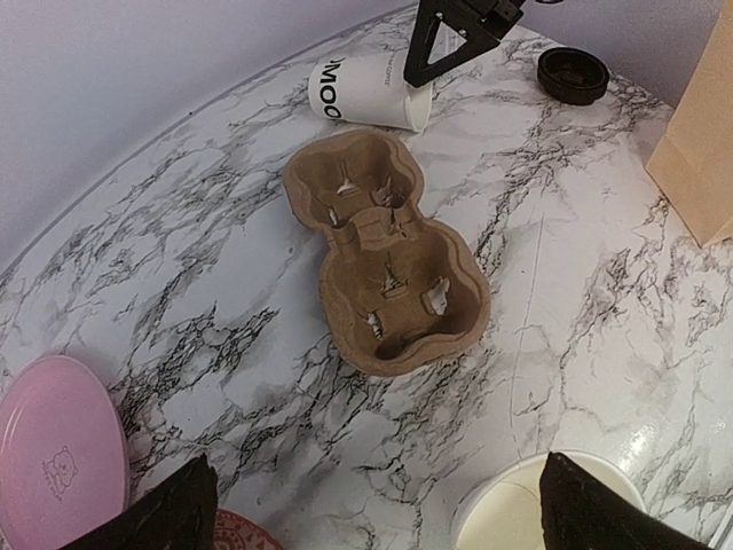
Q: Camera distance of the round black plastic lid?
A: 392 mm
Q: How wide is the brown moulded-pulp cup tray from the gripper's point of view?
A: 93 mm
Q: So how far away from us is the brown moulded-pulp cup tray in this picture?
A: 295 mm
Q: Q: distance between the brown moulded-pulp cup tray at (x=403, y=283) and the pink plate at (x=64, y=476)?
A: 340 mm
